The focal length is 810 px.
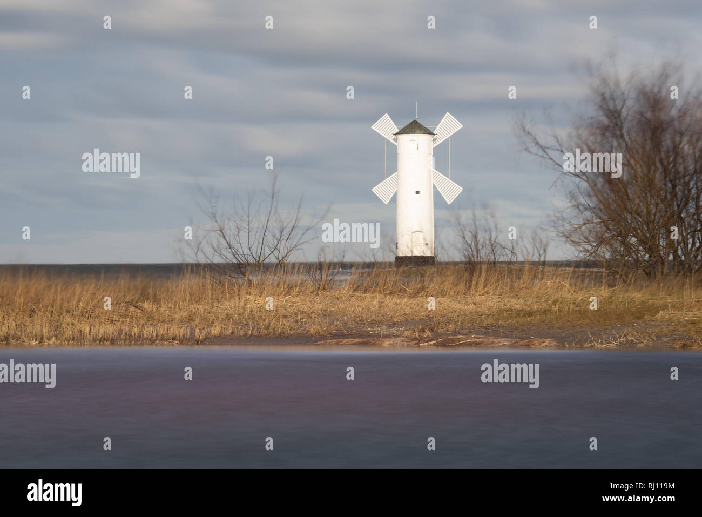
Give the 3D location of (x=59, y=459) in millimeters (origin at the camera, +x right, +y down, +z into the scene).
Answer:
(-2079, 1431, 5781)

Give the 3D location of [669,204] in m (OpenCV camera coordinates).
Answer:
(8.58, -1.45, 21.84)

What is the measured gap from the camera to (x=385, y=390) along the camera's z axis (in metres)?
8.59

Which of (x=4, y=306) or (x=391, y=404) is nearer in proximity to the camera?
(x=391, y=404)

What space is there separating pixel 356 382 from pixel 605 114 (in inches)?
633

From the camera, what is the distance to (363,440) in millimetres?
6352

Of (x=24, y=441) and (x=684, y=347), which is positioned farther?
(x=684, y=347)

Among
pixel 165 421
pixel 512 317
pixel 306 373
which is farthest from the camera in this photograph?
pixel 512 317

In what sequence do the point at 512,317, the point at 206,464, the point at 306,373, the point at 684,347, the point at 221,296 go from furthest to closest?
the point at 221,296 > the point at 512,317 > the point at 684,347 > the point at 306,373 > the point at 206,464

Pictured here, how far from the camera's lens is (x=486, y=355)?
11.4 meters

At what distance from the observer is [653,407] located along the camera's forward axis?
7.68 m

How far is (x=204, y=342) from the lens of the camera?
1321cm

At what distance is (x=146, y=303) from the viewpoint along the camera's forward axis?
1748 centimetres

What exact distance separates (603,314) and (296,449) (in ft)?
35.8

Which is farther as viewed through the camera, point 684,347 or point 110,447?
point 684,347

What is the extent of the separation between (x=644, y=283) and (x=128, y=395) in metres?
17.0

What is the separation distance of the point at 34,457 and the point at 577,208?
1901 centimetres

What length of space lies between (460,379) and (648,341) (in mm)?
4651

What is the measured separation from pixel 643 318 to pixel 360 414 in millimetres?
9218

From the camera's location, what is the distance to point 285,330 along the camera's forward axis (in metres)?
14.3

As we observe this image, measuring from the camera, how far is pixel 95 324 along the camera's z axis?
14.5 m

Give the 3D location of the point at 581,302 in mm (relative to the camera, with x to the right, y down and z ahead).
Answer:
(5028, 955, 17719)

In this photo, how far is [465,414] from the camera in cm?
743
